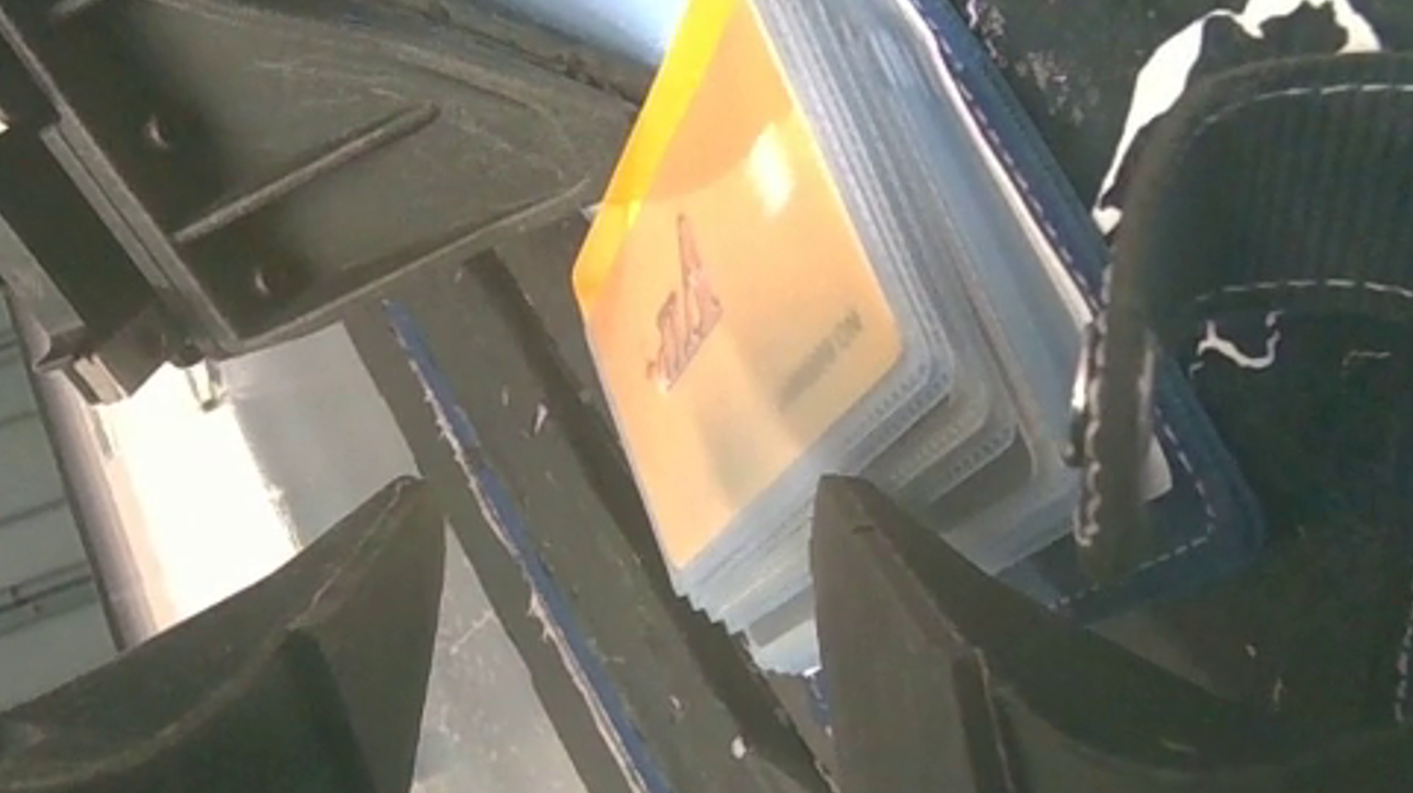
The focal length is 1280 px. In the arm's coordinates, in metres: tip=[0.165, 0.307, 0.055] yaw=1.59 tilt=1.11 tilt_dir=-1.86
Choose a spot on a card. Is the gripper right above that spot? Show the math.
Card: at (750, 295)
Going straight down, the gripper lands at: (776, 445)
Gap right in the picture ~ -0.011 m
Gap up in the picture ~ 0.016 m
Picture right, in the arm's axes = (cos(yaw), sin(yaw)) = (cos(1.59), sin(1.59)) = (-0.019, 1.000)
Picture up, in the arm's axes = (-sin(yaw), cos(yaw)) = (-1.000, -0.019)
Move = gap right * picture right + gap up * picture up = -0.011 * (-0.019, 1.000) + 0.016 * (-1.000, -0.019) = (-0.016, -0.011) m
Goal = tip + move = (0.165, 0.307) + (-0.016, -0.011) = (0.149, 0.296) m
Distance to move = sqrt((-0.016)**2 + (-0.011)**2) = 0.019 m
Lined up (within 0.02 m)? 0.019 < 0.02, so yes
